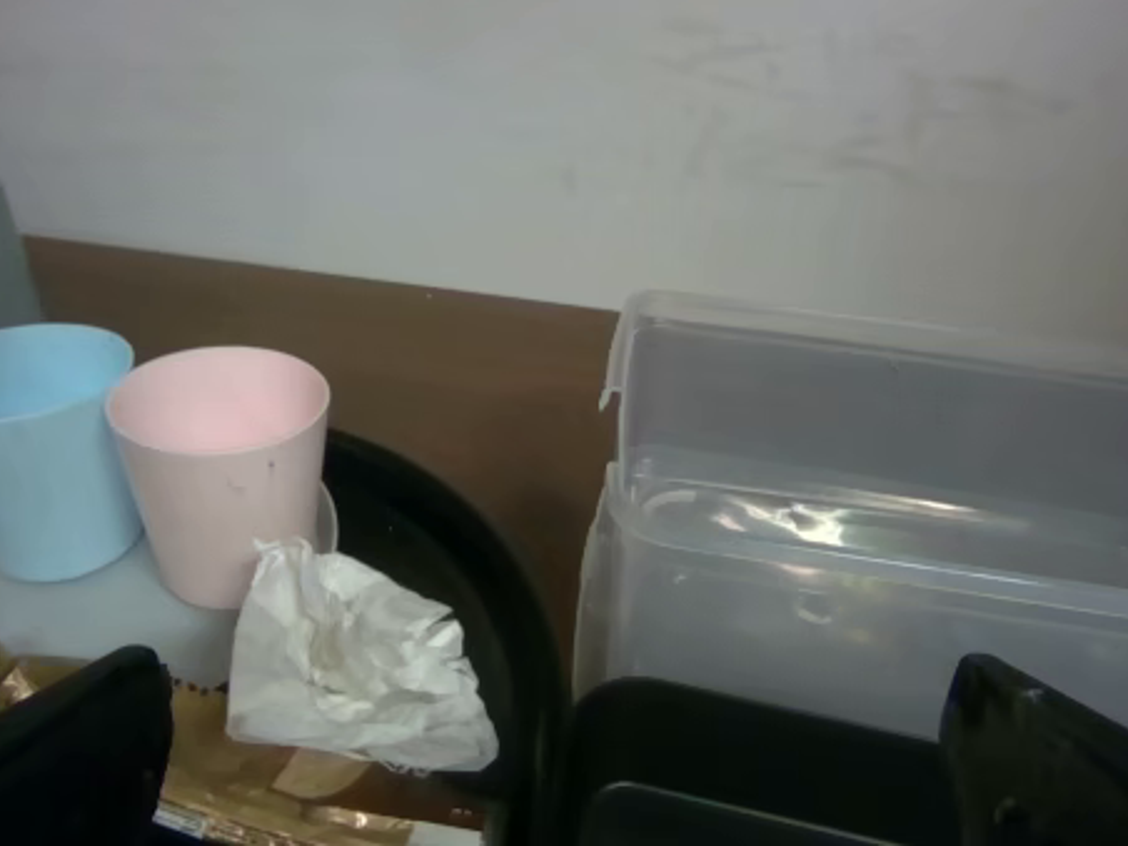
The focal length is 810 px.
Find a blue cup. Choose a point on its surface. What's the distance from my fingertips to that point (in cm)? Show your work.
Where the fingertips would meet: at (550, 692), depth ≈ 9.5 cm
Blue cup: at (1, 395), depth ≈ 31.7 cm
Ahead = object depth - fingertip depth = 31.7 - 9.5 = 22.2 cm
Right of the fingertips ≈ -21.7 cm
Down from the fingertips ≈ -3.4 cm
Straight-line distance = sqrt(ahead^2 + right^2 + down^2) = sqrt(22.2^2 + (-21.7)^2 + (-3.4)^2) = 31.2 cm
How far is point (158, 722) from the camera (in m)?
0.09
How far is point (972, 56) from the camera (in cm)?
51.0
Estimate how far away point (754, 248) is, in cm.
59.1
